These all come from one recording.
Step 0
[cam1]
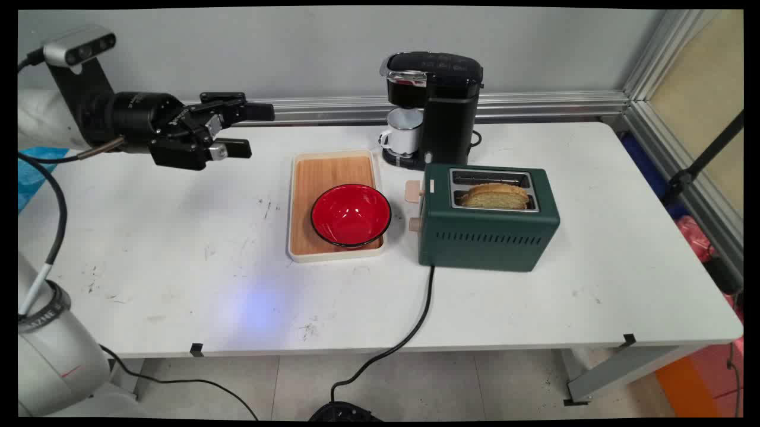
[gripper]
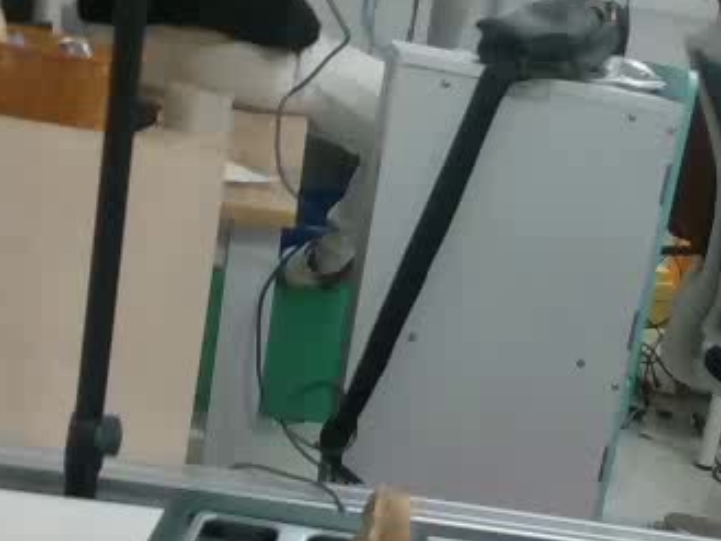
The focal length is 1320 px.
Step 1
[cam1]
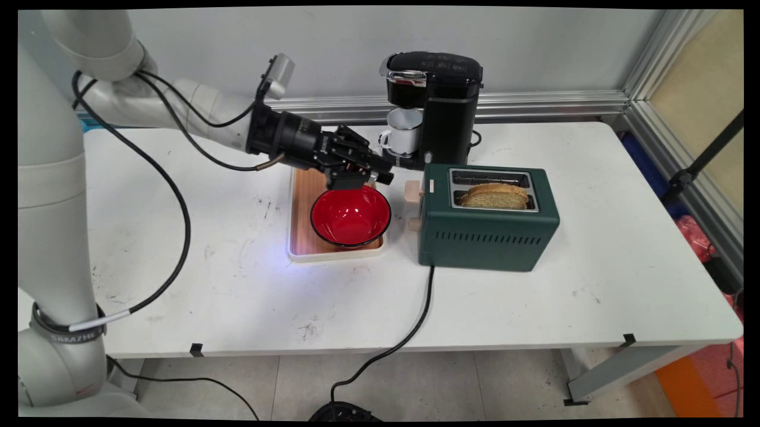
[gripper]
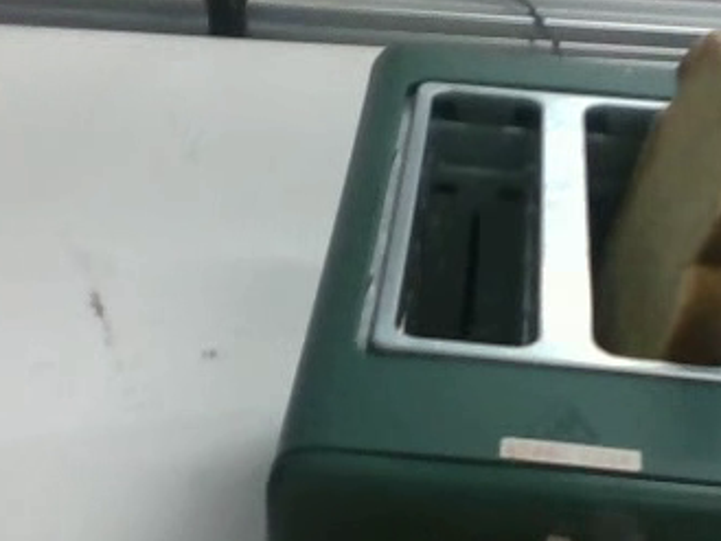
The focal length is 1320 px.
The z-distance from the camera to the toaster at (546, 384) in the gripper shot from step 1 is 295 mm.
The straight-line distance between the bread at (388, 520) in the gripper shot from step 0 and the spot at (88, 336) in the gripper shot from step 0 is 523 mm.
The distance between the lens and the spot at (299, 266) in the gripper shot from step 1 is 607 mm.
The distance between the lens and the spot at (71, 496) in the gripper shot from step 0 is 1037 mm.
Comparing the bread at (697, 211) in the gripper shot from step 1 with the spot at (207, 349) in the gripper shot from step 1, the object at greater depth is the spot at (207, 349) in the gripper shot from step 1.
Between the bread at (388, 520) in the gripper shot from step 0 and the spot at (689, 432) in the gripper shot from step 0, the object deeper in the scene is the spot at (689, 432) in the gripper shot from step 0.
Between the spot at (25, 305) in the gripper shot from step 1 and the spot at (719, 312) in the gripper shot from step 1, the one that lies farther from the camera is the spot at (25, 305) in the gripper shot from step 1.
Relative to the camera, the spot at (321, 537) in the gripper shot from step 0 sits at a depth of 605 mm.
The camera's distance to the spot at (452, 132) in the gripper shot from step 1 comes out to 418 mm.
